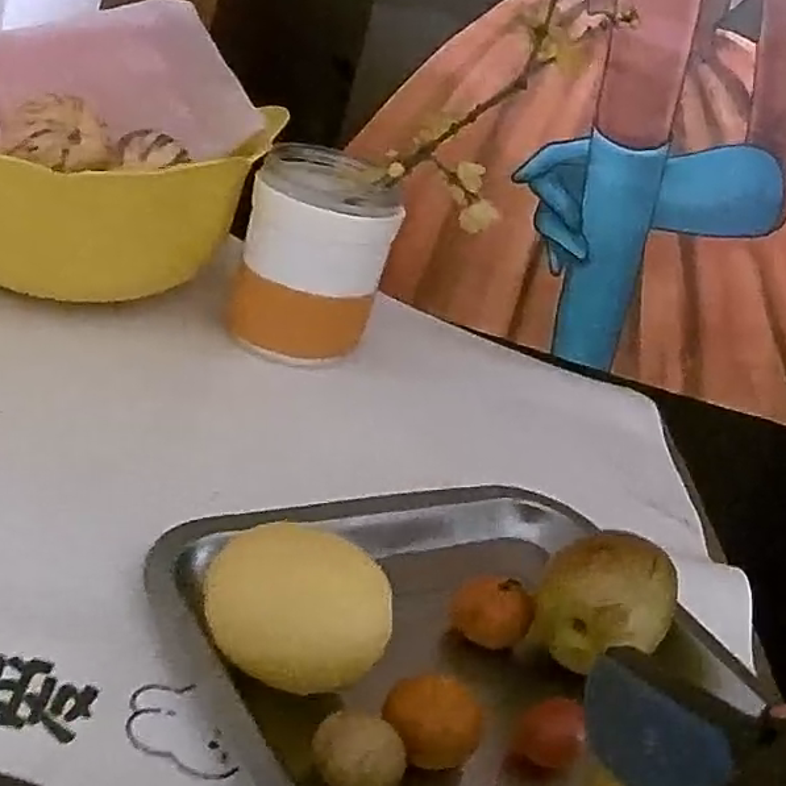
After turning this image a quarter turn counterclockwise, is the smaller orange at (497, 611) above or below the big yellow fruit at (299, 606)?
above
If a divider were set up midway between the smaller orange at (497, 611) and the big yellow fruit at (299, 606), which compartment would the smaller orange at (497, 611) end up in, from the camera's view: left or right?
right
